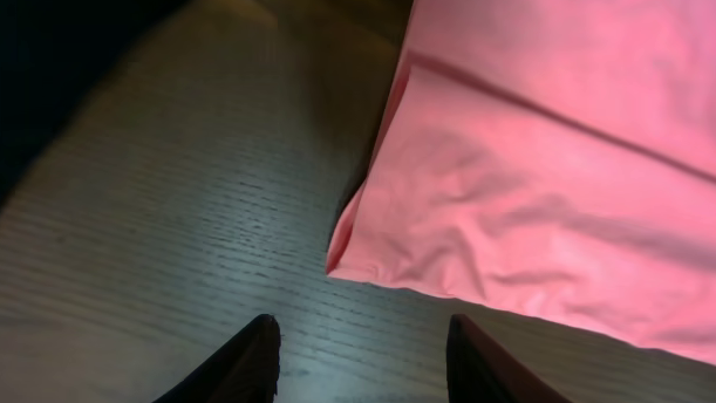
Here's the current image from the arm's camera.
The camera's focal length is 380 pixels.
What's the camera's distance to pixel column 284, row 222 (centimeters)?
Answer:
20.1 centimeters
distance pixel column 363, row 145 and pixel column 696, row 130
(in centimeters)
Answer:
18.2 centimeters
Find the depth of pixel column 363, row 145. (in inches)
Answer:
7.6 inches
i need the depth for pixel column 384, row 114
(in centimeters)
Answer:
19.0 centimeters
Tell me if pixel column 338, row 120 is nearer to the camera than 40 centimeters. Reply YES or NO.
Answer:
YES
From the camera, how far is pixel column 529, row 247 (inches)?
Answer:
8.1 inches
